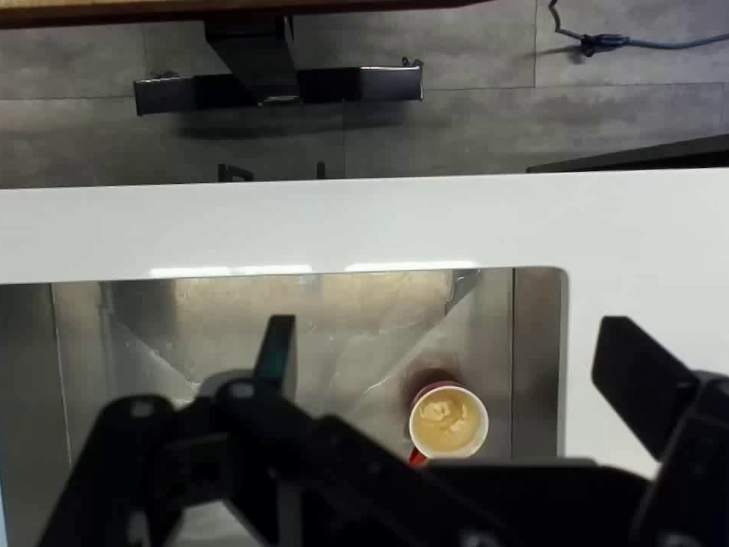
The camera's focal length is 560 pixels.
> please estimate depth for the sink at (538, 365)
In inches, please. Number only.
25.1
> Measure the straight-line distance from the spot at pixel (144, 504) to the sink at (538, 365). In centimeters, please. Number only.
60.2
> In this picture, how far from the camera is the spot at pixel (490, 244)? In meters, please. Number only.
0.517
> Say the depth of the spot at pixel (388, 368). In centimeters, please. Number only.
71.1
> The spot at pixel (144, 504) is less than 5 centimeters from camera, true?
No
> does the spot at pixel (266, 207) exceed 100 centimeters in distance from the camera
No
